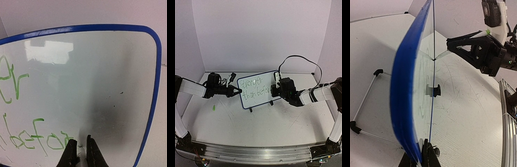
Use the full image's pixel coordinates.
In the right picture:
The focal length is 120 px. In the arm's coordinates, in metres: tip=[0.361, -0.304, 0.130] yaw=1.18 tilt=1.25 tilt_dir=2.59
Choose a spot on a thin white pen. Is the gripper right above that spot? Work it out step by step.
Thin white pen: at (481, 34)
Spot straight below the gripper: (388, 162)
Offset right in the image ≈ 0.101 m
Offset up in the image ≈ 0.189 m
Image right, in the arm's axes = (cos(yaw), sin(yaw)) = (cos(1.18), sin(1.18)) = (0.381, 0.925)
Image up, in the arm's axes = (-sin(yaw), cos(yaw)) = (-0.925, 0.381)
Move = offset right * image right + offset up * image up = 0.101 * (0.381, 0.925) + 0.189 * (-0.925, 0.381) = (-0.136, 0.165) m
New position = tip + move = (0.361, -0.304) + (-0.136, 0.165) = (0.225, -0.139) m
Distance to move = sqrt((-0.136)^2 + 0.165^2) = 0.214 m
Lined up (within 0.02 m)? 0.214 >= 0.02, so no
